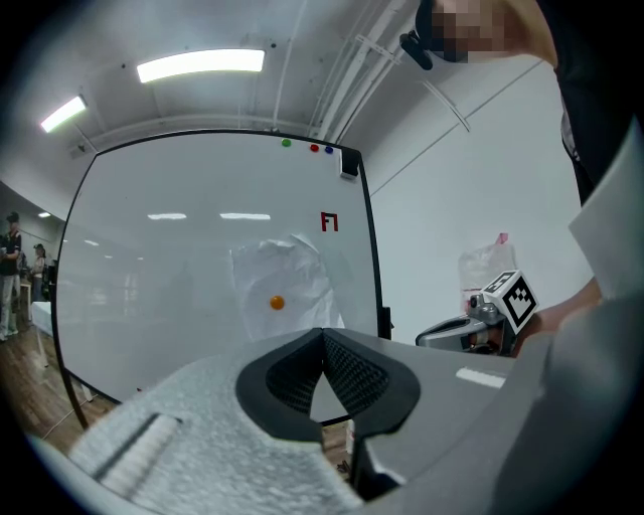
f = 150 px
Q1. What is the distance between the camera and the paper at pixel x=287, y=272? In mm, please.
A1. ~349mm

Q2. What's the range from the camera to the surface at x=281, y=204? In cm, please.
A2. ~38.8cm

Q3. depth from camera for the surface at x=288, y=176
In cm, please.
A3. ~41.2cm

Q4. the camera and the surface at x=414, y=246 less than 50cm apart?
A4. no

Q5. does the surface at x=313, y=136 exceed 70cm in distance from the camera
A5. yes

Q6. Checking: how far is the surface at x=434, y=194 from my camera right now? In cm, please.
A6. ~89.5cm

